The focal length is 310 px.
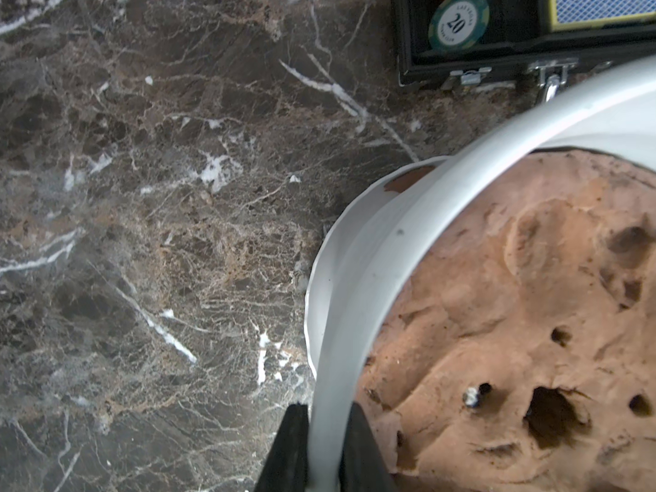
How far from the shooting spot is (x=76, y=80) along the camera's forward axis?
0.794 feet

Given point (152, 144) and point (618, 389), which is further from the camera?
point (152, 144)

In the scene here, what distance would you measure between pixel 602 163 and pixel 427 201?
0.07m

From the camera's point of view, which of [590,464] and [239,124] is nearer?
[590,464]

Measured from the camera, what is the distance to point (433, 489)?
11.3 centimetres

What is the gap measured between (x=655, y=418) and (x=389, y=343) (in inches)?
3.64

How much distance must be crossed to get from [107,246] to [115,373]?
0.10 m

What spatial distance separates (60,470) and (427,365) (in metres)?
0.32

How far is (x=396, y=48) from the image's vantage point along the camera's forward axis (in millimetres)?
235

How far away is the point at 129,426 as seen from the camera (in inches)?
9.88

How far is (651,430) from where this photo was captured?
4.24 inches

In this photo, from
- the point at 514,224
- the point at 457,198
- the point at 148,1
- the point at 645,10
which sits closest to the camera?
the point at 457,198

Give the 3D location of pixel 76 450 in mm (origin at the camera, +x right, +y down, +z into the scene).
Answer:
(-206, 156, 253)

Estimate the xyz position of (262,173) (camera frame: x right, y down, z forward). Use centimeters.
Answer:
(-5.2, -5.4, 24.2)

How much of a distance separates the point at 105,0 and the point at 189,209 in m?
0.17

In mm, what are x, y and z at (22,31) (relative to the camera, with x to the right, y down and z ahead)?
(-245, -161, 241)

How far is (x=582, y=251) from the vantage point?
107mm

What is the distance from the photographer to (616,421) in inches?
4.30

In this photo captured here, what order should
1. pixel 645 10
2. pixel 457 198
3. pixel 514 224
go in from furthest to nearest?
pixel 645 10 > pixel 514 224 > pixel 457 198

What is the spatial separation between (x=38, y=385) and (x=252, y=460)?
183 millimetres

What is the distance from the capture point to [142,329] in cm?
24.8

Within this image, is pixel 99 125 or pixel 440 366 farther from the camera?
pixel 99 125

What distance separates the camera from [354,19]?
0.24m
